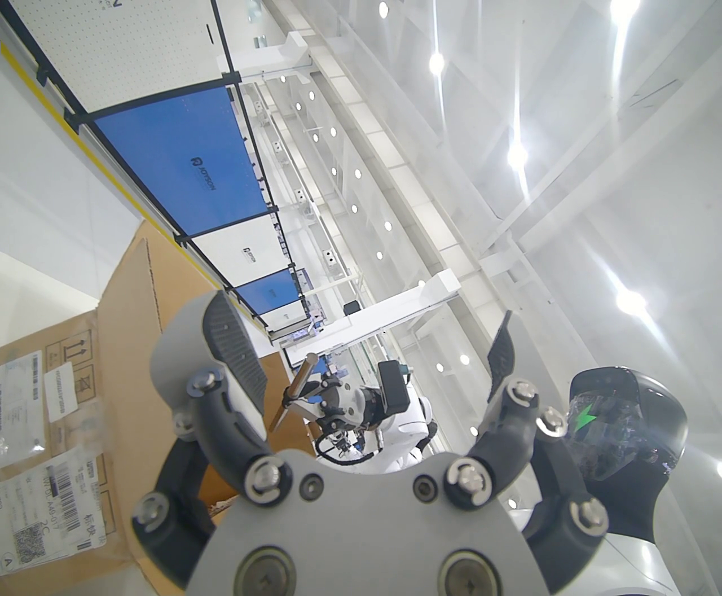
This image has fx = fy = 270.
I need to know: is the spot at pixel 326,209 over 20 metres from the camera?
Nope.
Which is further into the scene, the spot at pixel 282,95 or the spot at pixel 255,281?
The spot at pixel 282,95 sits farther back.
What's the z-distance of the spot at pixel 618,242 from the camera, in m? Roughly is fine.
Estimated at 3.8 metres.
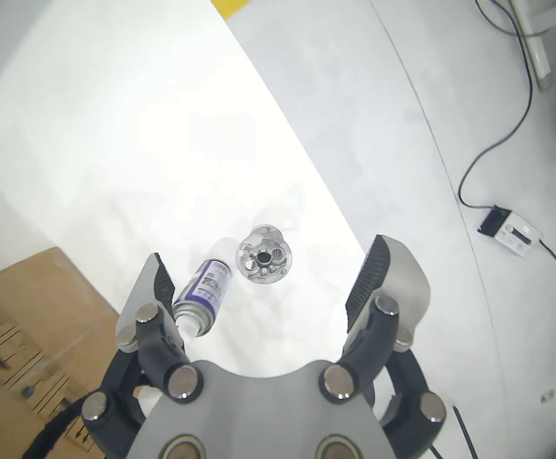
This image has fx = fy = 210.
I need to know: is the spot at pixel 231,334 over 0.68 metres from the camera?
Nope.
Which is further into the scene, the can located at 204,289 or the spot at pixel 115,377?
The can located at 204,289 sits farther back.
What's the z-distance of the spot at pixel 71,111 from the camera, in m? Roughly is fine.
Estimated at 0.2 metres.
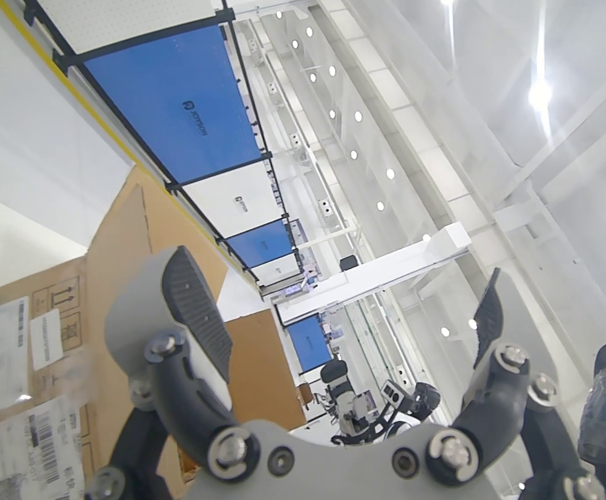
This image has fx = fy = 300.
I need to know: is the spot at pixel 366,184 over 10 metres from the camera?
Nope.
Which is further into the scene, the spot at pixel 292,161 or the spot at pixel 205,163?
The spot at pixel 292,161 sits farther back.
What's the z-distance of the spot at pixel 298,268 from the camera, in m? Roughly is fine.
Estimated at 6.1 metres.
